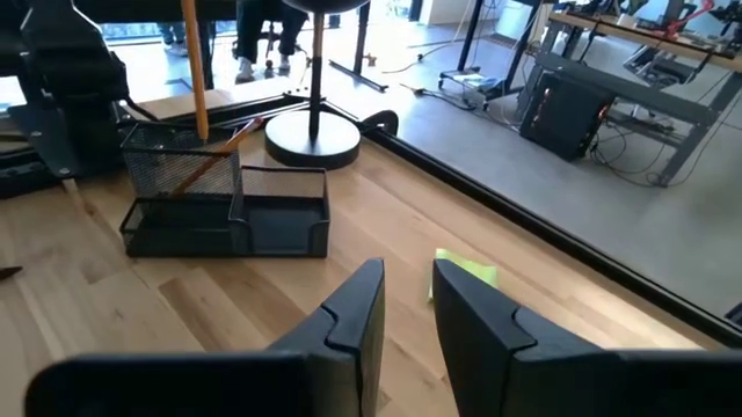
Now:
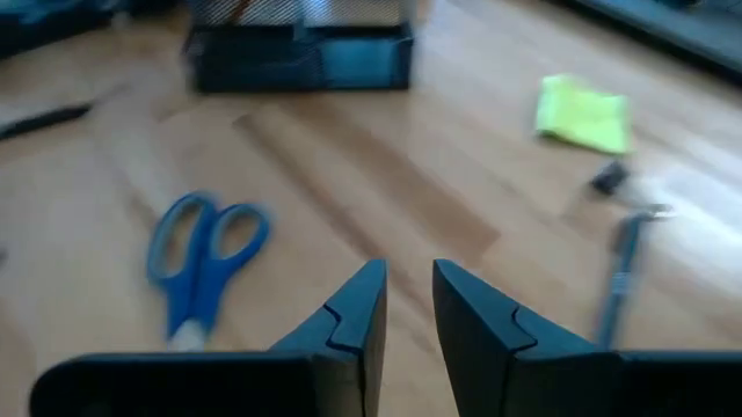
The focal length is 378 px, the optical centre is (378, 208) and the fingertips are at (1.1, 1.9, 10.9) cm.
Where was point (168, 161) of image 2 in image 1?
[90, 325]
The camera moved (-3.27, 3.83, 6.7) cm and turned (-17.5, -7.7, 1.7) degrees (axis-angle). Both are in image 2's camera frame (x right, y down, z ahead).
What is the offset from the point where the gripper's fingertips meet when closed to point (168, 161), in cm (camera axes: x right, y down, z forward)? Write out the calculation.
Match in image 1: (90, 325)
Lens distortion: small
Corrected for the turn = (90, 325) rotated by (17.5, 7.7, -1.7) degrees = (175, 208)
Disparity in y = 208 - 161 = 47 px
Pixels from centre = 208 - 208 = 0 px
Depth = (focal length · move down - pixels from centre · move ahead) / disparity = (378 · 3.83 - 0 · 6.7) / 47 = (1447.74 - 0) / 47 = 1447.74 / 47 = 30.8 cm
Right of the camera = (x - centre x) · depth / focal length = (168 - 378) · 30.8 / 378 = -17.1 cm
Down from the camera = (y - centre y) · depth / focal length = (161 - 208) · 30.8 / 378 = -3.8 cm
From the fingertips = (right, down, depth) - fingertips = (-17.1, -3.8, 30.8) - (1.1, 1.9, 10.9) = (-18.2, -5.7, 19.9) cm
Is that point where the fingertips would close? no
